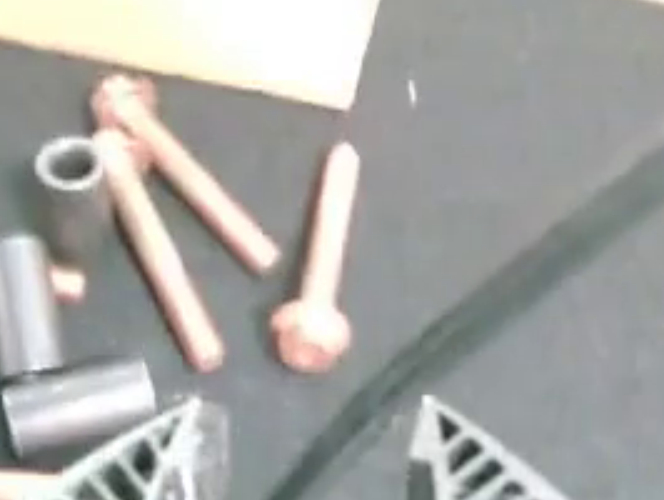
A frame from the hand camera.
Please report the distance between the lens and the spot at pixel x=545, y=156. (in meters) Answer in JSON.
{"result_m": 0.338}

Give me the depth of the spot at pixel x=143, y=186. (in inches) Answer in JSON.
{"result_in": 12.4}

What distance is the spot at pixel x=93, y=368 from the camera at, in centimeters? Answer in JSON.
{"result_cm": 27.8}

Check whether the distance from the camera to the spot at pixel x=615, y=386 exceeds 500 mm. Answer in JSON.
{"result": false}

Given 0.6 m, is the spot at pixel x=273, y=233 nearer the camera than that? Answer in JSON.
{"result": true}

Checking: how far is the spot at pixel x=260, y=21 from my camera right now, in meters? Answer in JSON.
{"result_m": 0.320}

